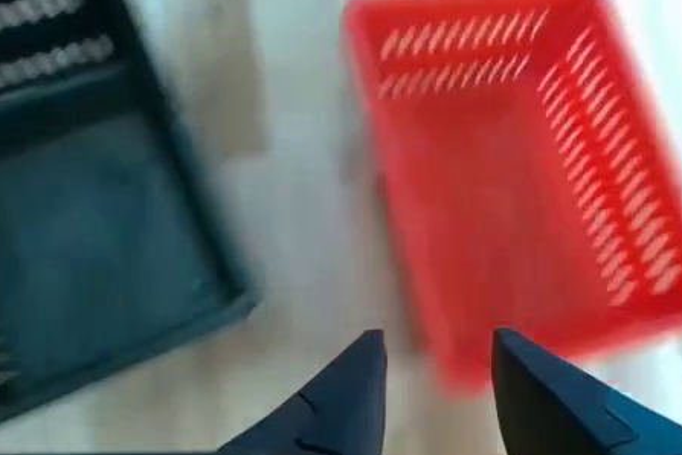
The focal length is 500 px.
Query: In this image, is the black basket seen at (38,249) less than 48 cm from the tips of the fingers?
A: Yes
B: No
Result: A: Yes
